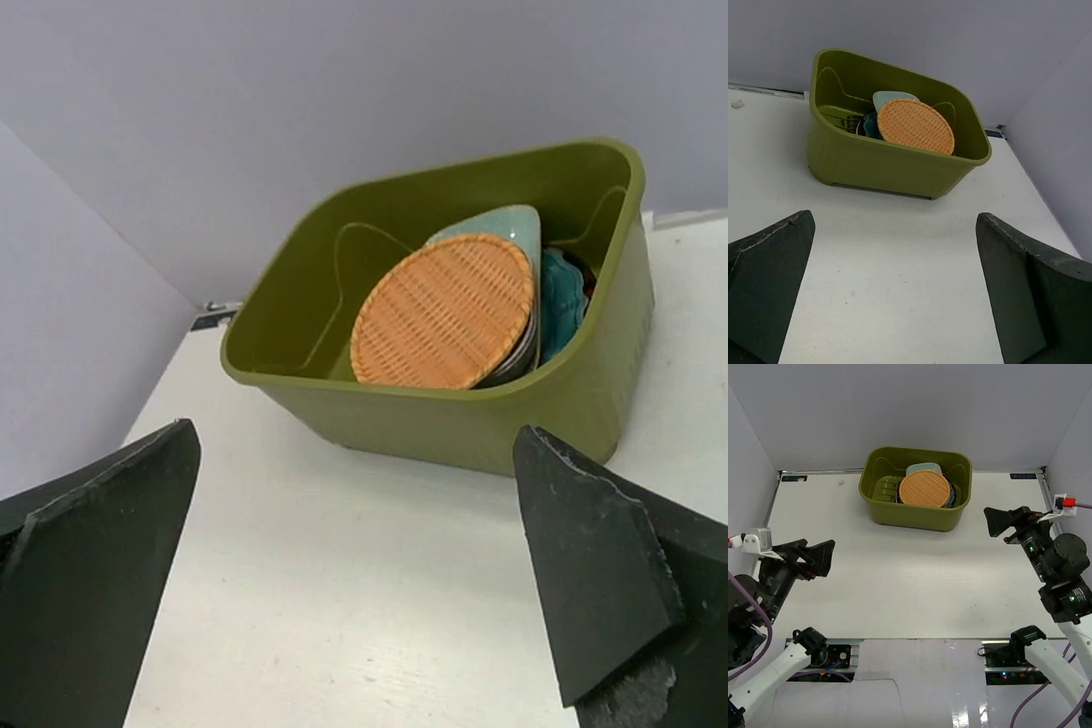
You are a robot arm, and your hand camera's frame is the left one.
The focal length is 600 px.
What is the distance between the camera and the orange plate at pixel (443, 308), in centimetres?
52.8
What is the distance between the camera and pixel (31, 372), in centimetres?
86.8
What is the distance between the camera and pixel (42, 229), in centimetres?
89.6
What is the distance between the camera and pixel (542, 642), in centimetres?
43.0
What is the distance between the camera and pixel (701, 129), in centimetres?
56.6
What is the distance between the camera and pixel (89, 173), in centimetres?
90.2
